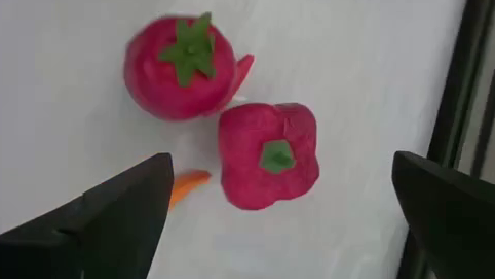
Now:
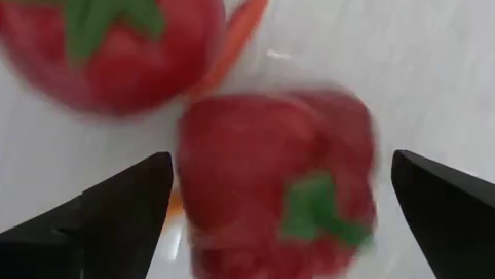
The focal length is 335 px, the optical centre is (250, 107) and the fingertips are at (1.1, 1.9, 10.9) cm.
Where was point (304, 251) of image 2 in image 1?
[271, 178]
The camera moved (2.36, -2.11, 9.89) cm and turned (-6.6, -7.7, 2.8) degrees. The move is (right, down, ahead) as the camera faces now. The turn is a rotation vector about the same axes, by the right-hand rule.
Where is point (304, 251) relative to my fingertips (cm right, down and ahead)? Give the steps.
Same point in image 1: (271, 178)
Lens distortion: small
With the camera's turn undone = (271, 178) rotated by (6.6, 7.7, -2.8) degrees = (319, 137)
Shift in y = 137 - 251 = -114 px
Pixels from centre = 137 - 107 = 30 px
Depth = (focal length · move down - pixels from centre · move ahead) / shift = (335 · (-2.11) - 30 · 9.89) / (-114) = (-706.85 - 296.7) / (-114) = -1003.55 / (-114) = 8.8 cm
Right of the camera = (x - centre x) · depth / focal length = (304 - 250) · 8.8 / 335 = 1.4 cm
Down from the camera = (y - centre y) · depth / focal length = (251 - 107) · 8.8 / 335 = 3.8 cm
From the fingertips = (right, down, depth) - fingertips = (1.4, 3.8, 8.8) - (1.1, 1.9, 10.9) = (0.3, 1.9, -2.1) cm
Between the fingers? maybe
